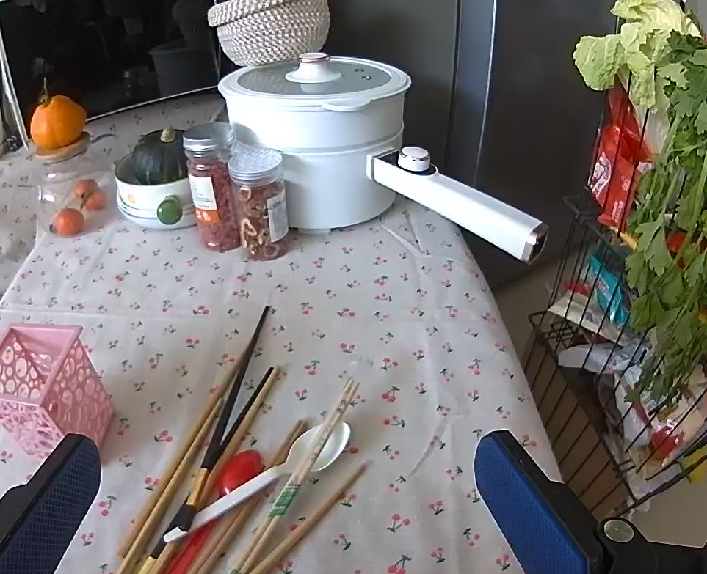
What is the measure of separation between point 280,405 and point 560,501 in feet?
1.028

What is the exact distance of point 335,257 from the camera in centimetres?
52.7

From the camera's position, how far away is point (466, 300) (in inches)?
18.79

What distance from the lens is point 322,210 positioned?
52.8cm

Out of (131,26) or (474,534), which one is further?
(131,26)

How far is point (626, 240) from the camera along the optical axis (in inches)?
15.91

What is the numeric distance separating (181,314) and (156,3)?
0.495m

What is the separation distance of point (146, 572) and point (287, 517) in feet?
0.358

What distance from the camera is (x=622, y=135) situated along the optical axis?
385mm

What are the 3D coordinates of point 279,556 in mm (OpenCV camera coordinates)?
(-45, 180, 261)

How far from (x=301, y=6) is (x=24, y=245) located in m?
0.608

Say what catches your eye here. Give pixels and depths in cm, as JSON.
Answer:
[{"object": "red spoon", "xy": [186, 559], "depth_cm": 25.4}, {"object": "white spoon", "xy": [288, 468], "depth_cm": 30.9}, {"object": "white electric pot", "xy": [321, 144], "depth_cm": 47.2}]

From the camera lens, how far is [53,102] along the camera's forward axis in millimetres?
458

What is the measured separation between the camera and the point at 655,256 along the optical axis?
0.256m

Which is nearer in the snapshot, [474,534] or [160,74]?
[474,534]

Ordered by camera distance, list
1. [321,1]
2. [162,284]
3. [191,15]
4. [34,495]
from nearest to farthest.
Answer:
[34,495] → [162,284] → [321,1] → [191,15]

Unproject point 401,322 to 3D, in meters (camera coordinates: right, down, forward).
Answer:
(0.048, 0.035, 0.448)

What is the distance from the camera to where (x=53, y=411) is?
0.829 ft
